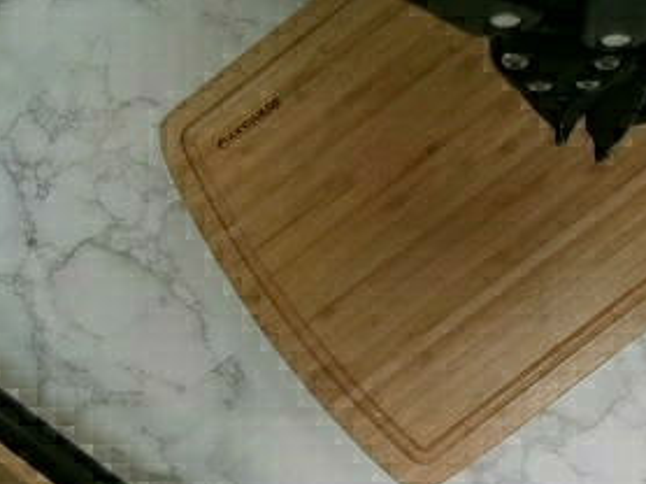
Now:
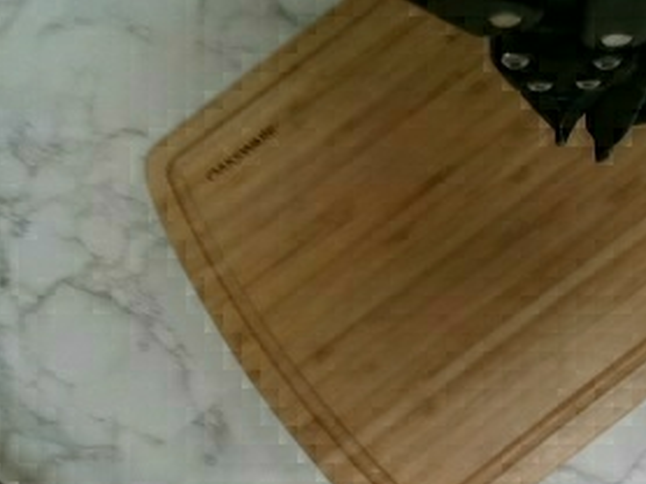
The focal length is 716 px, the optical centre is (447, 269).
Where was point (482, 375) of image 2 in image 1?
[472, 331]
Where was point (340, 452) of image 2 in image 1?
[346, 398]
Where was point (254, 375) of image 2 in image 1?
[267, 329]
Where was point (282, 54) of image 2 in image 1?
[286, 27]
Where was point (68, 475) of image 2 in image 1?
[101, 419]
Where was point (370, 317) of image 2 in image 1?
[372, 278]
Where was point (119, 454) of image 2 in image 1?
[145, 399]
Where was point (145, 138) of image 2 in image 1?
[158, 106]
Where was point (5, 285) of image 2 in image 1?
[33, 244]
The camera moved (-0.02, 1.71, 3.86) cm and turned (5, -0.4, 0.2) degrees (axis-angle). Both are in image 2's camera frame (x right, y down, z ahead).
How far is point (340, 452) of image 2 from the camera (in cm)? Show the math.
In image 1: (346, 398)
Lens distortion: small
Corrected for the turn = (346, 398) rotated by (-5, 0.4, -0.2) degrees = (350, 464)
Disparity in y = 464 - 452 = 12 px
Pixels from centre = 464 - 269 = 195 px
Depth = (focal length * move down - pixels from centre * move ahead) / disparity = (716 * 1.71 - 195 * 3.86) / 12 = (1224.36 - 752.7) / 12 = 471.66 / 12 = 39.3 cm
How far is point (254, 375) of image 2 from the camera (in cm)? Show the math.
In image 1: (267, 329)
Lens distortion: small
Corrected for the turn = (267, 329) rotated by (-5, 0.4, -0.2) degrees = (271, 393)
Disparity in y = 393 - 375 = 18 px
Pixels from centre = 393 - 269 = 124 px
Depth = (focal length * move down - pixels from centre * move ahead) / disparity = (716 * 1.71 - 124 * 3.86) / 18 = (1224.36 - 478.64) / 18 = 745.72 / 18 = 41.4 cm
